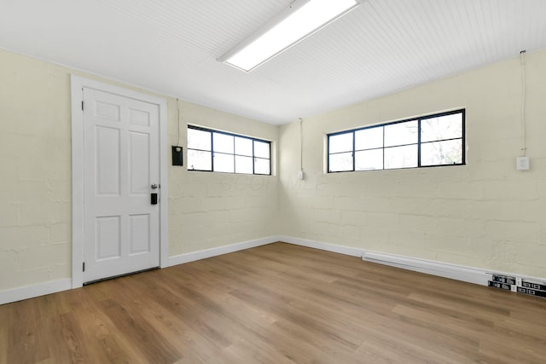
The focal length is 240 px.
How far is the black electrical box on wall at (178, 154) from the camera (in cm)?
355.9
